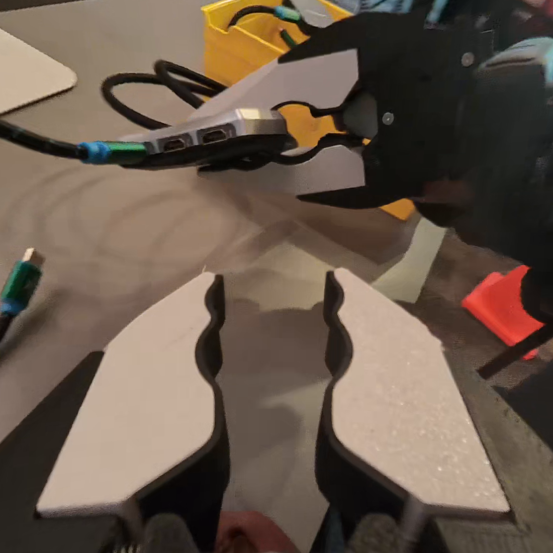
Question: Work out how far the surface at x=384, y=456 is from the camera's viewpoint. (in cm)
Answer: Depth: 6.6 cm.

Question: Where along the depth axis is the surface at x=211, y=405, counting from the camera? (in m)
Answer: That's 0.076 m.

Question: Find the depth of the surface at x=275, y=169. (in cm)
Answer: It's 24.2 cm away.

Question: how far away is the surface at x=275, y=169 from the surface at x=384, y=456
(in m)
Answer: roughly 0.199 m

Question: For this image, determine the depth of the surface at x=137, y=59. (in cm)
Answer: I'd say 52.2 cm.

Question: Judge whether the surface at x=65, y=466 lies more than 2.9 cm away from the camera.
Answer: yep

